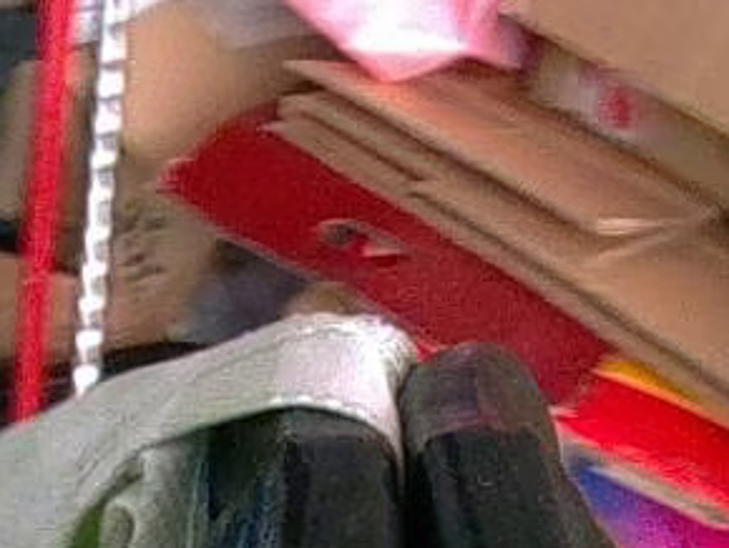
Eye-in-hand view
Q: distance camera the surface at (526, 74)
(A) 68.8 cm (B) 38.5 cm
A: A
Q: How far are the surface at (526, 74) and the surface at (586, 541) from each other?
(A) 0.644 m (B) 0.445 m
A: A
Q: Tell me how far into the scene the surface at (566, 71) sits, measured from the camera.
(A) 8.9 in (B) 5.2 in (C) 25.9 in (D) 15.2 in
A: C
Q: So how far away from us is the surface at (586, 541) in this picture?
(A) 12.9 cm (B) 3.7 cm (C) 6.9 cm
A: C
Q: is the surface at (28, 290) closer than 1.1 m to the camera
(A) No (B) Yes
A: B
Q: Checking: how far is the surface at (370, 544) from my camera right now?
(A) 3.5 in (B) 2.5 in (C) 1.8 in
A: B
